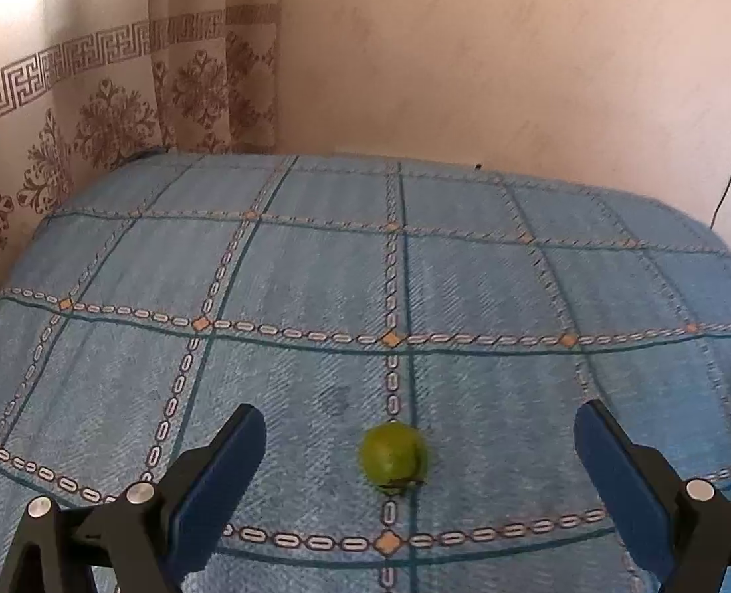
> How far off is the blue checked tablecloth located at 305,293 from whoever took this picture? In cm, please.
28.9
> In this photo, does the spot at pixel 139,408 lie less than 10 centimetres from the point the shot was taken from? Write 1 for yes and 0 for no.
0
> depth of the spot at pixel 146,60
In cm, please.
43.2
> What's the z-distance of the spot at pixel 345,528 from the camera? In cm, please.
17.3
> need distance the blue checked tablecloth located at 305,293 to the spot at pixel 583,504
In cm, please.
22.5
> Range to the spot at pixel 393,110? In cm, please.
102.1
